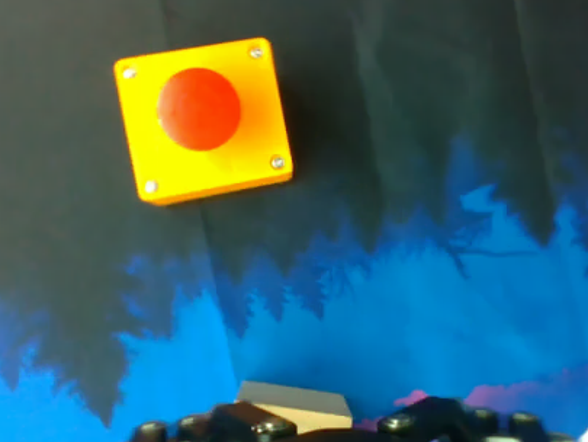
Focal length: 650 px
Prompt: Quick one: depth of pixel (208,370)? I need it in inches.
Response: 15.0 inches

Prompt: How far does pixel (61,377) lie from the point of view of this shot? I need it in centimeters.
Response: 38.5 centimeters

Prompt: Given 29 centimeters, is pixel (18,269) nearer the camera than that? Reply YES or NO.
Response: NO

